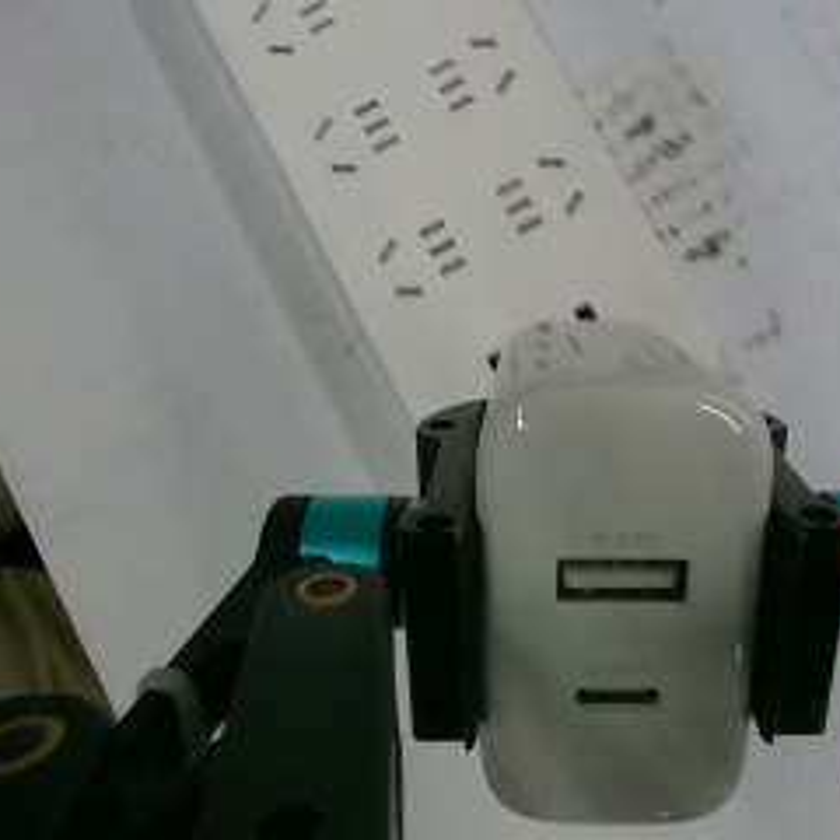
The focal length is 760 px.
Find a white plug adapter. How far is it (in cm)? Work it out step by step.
Location: (624, 446)
Edge pixels: (484, 572), (757, 572)
Size in pixels = 757 - 484 = 273 px
Real size ≈ 2.9 cm
Depth = focal length * real size / size in pixels = 760 * 2.9 / 273 = 8.1 cm
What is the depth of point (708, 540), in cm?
7.9
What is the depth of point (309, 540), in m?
0.083
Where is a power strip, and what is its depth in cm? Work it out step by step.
Location: (470, 208)
Edge pixels: (327, 253), (581, 113)
Size in pixels = sqrt((581 - 327)^2 + (253 - 113)^2) = 290 px
Real size ≈ 8.4 cm
Depth = focal length * real size / size in pixels = 760 * 8.4 / 290 = 22.0 cm
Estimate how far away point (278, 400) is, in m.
0.248
